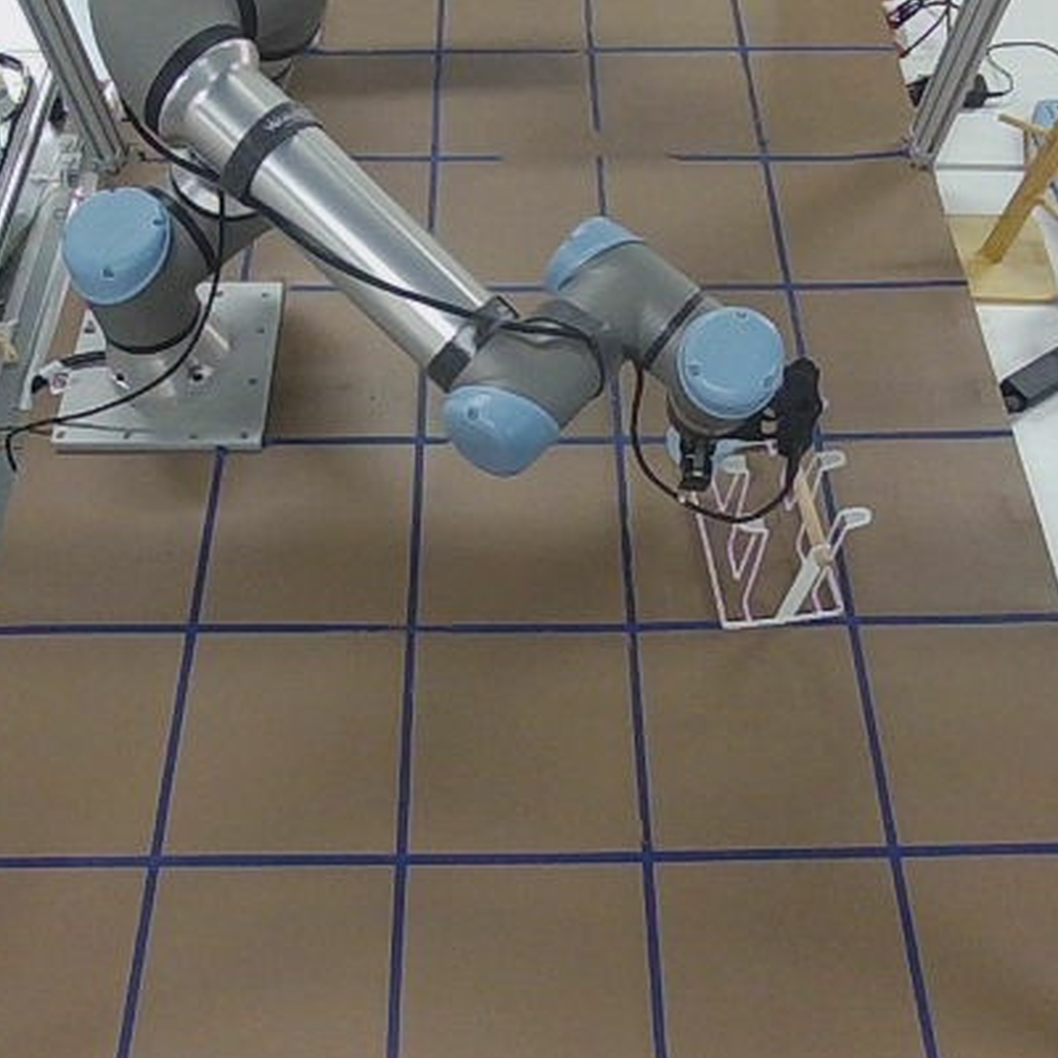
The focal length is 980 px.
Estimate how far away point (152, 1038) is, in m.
0.871
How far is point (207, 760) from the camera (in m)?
0.994
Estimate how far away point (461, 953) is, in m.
0.906
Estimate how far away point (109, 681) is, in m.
1.035
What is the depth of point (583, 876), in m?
0.935
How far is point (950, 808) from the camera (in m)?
0.964
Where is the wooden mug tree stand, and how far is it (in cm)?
(1014, 249), 139.5 cm
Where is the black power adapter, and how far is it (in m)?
(1054, 368), 1.297 m
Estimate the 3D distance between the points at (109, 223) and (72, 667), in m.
0.474
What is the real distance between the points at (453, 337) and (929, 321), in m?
0.832
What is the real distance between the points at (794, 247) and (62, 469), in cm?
98.6
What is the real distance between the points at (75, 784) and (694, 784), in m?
0.621
